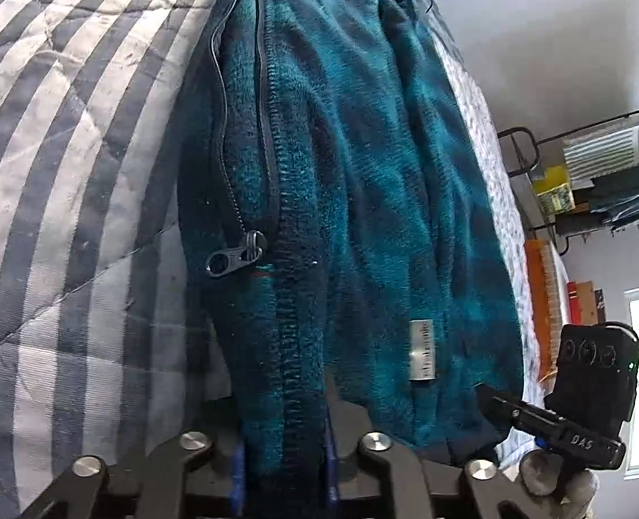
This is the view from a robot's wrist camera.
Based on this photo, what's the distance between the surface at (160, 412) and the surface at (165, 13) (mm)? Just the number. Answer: 179
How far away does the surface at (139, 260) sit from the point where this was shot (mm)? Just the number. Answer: 104
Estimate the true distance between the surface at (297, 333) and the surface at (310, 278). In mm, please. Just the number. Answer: 15
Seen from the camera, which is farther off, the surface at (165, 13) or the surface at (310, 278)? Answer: surface at (165, 13)
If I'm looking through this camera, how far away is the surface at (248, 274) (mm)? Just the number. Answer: 86
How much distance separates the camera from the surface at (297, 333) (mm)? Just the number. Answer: 86
